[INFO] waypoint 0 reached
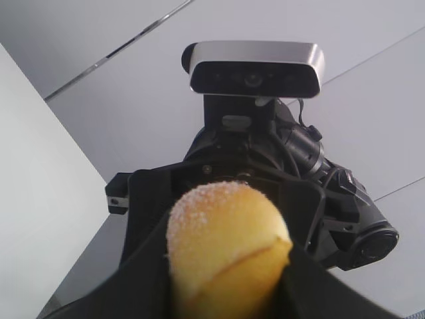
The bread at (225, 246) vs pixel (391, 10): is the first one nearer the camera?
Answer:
yes
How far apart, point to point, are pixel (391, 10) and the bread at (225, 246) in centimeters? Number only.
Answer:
99.7
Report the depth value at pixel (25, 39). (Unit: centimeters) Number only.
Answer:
87.8
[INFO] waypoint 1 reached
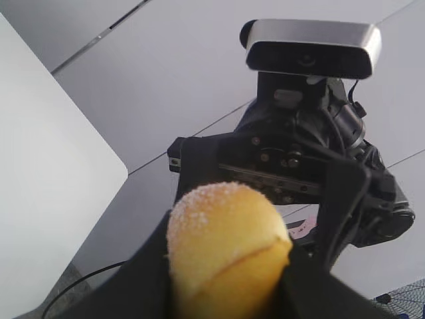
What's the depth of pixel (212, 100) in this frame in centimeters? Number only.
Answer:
97.0
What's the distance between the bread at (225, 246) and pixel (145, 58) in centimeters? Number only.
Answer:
90.5
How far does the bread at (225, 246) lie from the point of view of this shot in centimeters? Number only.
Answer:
7.3
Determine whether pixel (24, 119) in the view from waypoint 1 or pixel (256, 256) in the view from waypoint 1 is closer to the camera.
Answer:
pixel (256, 256) in the view from waypoint 1
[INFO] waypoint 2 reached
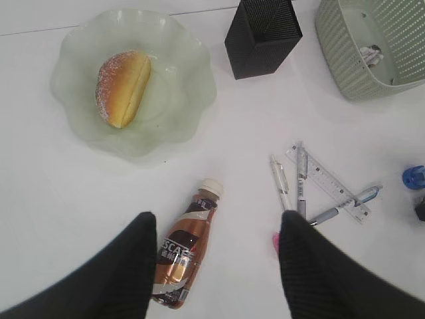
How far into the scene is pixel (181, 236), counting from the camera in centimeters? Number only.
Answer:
41.2
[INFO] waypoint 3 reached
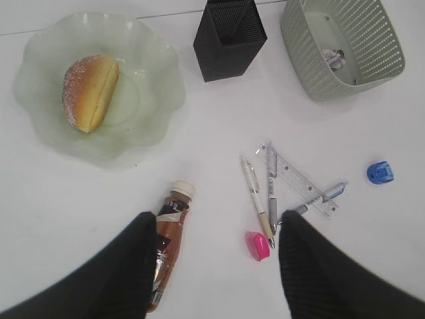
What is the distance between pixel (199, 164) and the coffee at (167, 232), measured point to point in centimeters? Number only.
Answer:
12.5
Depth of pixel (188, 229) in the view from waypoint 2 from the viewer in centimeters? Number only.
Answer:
41.7
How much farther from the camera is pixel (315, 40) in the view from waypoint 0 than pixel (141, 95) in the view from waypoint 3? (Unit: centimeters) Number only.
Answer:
38.6
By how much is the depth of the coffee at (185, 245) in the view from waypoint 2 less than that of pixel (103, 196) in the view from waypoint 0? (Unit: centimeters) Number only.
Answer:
33.1
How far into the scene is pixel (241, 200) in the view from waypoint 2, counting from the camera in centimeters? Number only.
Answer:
48.9
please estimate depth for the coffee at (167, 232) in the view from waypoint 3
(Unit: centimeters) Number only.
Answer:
41.9
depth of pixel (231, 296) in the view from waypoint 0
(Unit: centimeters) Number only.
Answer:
7.4
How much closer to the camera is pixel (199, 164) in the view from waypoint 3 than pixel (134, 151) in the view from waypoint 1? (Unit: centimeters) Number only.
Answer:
54.8
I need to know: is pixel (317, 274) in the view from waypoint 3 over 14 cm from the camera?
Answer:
no
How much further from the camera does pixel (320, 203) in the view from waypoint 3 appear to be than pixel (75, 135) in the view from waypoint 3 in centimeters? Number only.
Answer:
8.6
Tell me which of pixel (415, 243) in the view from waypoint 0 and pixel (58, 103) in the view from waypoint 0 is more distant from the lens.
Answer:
pixel (415, 243) in the view from waypoint 0
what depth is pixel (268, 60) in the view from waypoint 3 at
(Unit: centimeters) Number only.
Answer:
58.7
